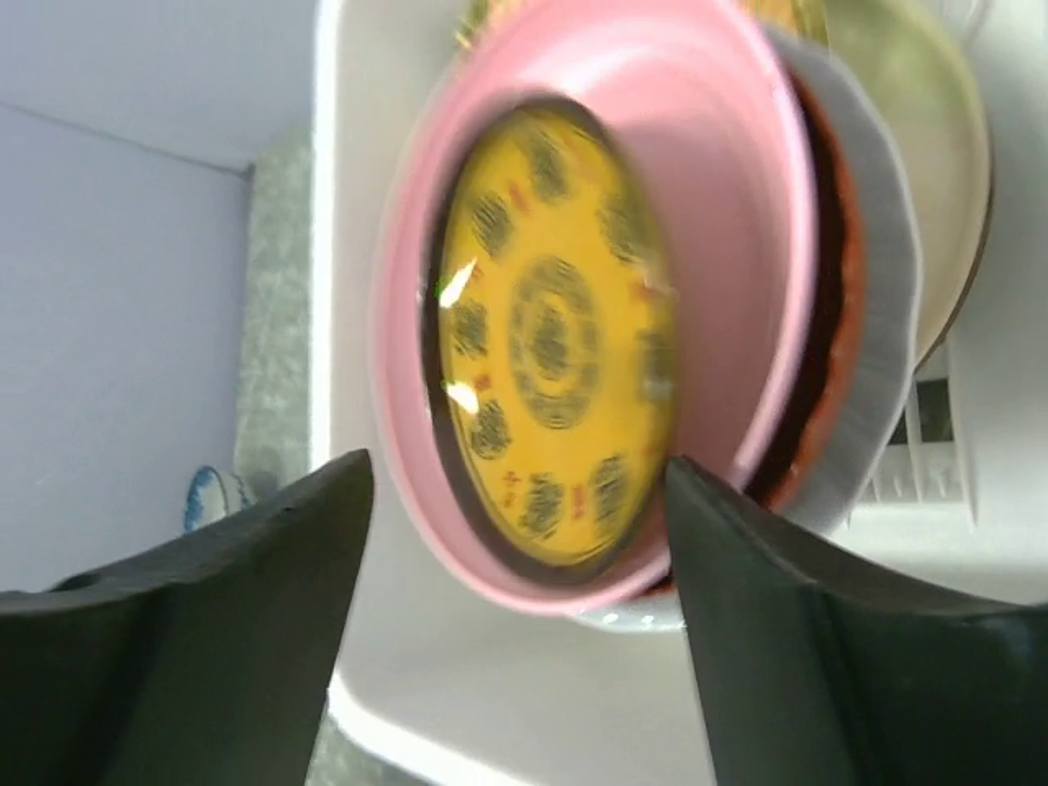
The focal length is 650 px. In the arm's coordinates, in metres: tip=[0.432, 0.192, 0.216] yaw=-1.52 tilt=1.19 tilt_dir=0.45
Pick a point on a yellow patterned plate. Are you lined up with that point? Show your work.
Yellow patterned plate: pixel (562, 269)
Where the gripper would land if lowered straight down: (636, 473)
Gap right in the image ≈ -0.031 m
Gap up in the image ≈ 0.069 m
Image right, in the arm's axes = (cos(yaw), sin(yaw)) = (cos(-1.52), sin(-1.52)) = (0.051, -0.999)
Image up, in the arm's axes = (-sin(yaw), cos(yaw)) = (0.999, 0.051)
Move = gap right · image right + gap up · image up = -0.031 · (0.051, -0.999) + 0.069 · (0.999, 0.051) = (0.067, 0.034) m
Goal = tip + move = (0.432, 0.192) + (0.067, 0.034) = (0.499, 0.226) m
Length of the move = √(0.067² + 0.034²) = 0.075 m
Lined up (within 0.02 m)? 0.075 ≥ 0.02, so no
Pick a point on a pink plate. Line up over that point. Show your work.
Pink plate: pixel (682, 77)
Where the gripper would land if lowered straight down: (636, 473)
Gap right in the image ≈ 0.025 m
Gap up in the image ≈ 0.107 m
Image right, in the arm's axes = (cos(yaw), sin(yaw)) = (cos(-1.52), sin(-1.52)) = (0.051, -0.999)
Image up, in the arm's axes = (-sin(yaw), cos(yaw)) = (0.999, 0.051)
Move = gap right · image right + gap up · image up = 0.025 · (0.051, -0.999) + 0.107 · (0.999, 0.051) = (0.108, -0.020) m
Goal = tip + move = (0.432, 0.192) + (0.108, -0.020) = (0.540, 0.172) m
Length of the move = √(0.108² + (-0.020)²) = 0.110 m
Lined up before the move (within 0.02 m)? 0.110 ≥ 0.02, so no
